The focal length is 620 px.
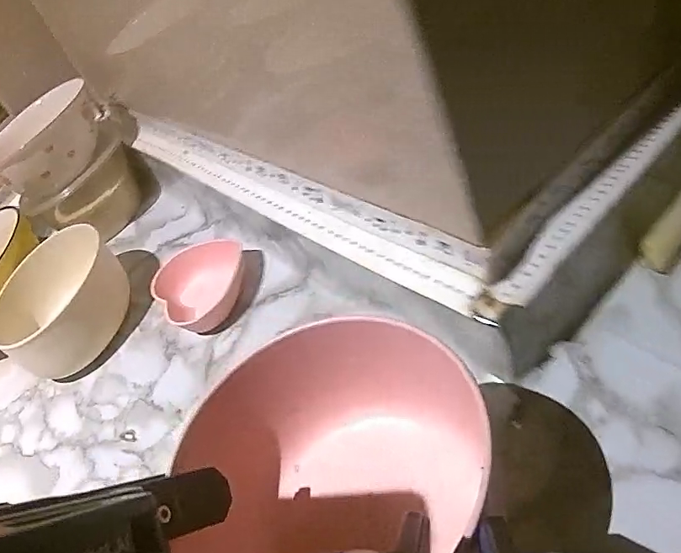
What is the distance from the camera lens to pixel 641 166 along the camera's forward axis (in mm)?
278

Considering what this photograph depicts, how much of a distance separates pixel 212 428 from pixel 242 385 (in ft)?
0.057

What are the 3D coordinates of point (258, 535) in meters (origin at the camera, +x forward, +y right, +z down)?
(0.195, -0.029, 0.085)

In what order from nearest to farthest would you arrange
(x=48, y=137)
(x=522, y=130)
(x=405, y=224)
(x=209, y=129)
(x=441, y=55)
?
(x=441, y=55) < (x=522, y=130) < (x=405, y=224) < (x=209, y=129) < (x=48, y=137)

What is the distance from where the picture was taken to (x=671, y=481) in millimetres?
227

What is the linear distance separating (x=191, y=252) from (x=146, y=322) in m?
0.059

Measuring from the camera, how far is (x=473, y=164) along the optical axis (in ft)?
0.741

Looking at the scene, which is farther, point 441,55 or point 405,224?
point 405,224

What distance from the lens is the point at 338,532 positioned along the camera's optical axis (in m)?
0.194

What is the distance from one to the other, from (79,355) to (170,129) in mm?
182

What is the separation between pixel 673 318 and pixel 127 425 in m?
0.325

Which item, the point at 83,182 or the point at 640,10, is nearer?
the point at 640,10

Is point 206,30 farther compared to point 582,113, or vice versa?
point 206,30

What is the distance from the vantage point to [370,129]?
0.813 ft

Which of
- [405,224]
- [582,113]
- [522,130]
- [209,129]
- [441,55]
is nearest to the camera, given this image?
[441,55]

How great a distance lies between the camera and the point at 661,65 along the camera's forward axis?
287 mm

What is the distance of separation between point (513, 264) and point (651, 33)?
14.2cm

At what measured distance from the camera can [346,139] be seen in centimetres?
26.9

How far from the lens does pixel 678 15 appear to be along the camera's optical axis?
277mm

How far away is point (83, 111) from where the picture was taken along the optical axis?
0.482 meters

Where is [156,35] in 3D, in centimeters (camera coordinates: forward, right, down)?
(34.8, -11.4, -14.6)

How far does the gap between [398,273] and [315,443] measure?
102mm

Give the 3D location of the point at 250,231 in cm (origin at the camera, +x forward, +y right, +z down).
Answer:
(43.6, -6.3, -3.2)
